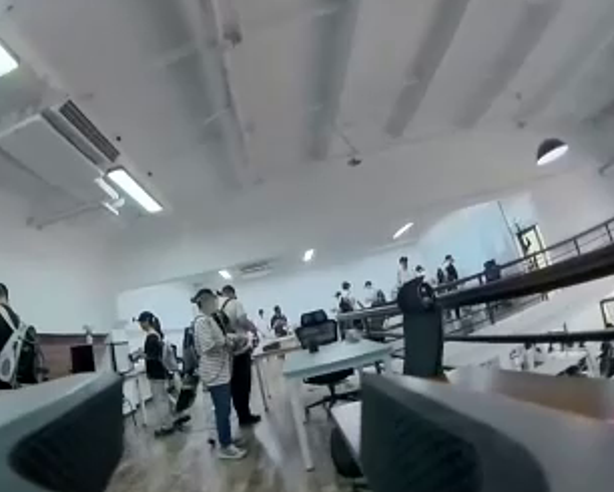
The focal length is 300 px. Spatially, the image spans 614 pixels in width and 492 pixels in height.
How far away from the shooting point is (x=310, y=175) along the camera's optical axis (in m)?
5.116

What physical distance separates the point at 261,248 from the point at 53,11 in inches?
158.96

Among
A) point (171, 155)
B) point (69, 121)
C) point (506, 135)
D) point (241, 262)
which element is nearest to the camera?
point (69, 121)

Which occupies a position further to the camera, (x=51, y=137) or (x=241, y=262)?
(x=241, y=262)

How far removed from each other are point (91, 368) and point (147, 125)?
3015mm

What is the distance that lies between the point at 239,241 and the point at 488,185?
4.585 metres

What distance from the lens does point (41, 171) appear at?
207.1 centimetres

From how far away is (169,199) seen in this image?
451.8cm

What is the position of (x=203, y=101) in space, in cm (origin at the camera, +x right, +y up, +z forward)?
(-107.0, 157.6, 291.4)

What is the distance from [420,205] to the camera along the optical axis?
16.950 feet

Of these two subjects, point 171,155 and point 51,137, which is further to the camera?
point 171,155

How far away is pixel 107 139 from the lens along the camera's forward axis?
211.6cm

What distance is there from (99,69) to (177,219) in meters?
3.002

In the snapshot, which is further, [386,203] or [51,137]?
[386,203]

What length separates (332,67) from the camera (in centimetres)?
323.1

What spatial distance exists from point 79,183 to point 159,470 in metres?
2.881

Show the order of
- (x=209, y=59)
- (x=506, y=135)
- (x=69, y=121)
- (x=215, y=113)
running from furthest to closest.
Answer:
(x=506, y=135) → (x=215, y=113) → (x=209, y=59) → (x=69, y=121)

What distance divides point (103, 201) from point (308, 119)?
9.474ft

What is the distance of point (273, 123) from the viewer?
382.0 centimetres

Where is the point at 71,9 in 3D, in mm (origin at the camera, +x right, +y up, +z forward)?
(-1635, 1767, 1395)

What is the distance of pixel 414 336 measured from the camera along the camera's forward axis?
1566 millimetres

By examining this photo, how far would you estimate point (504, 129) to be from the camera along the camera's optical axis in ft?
18.165

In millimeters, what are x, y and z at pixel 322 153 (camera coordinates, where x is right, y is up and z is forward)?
(279, 1522, 4936)
